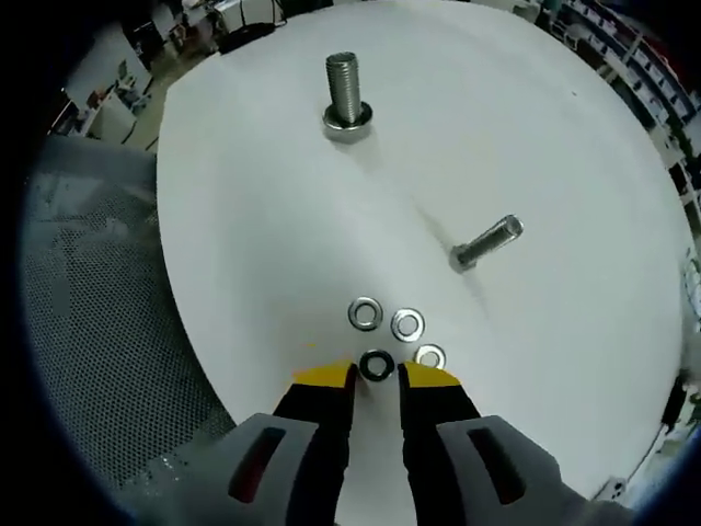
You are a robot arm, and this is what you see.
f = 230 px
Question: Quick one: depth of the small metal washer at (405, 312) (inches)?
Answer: 5.1 in

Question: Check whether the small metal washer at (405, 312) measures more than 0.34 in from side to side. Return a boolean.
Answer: true

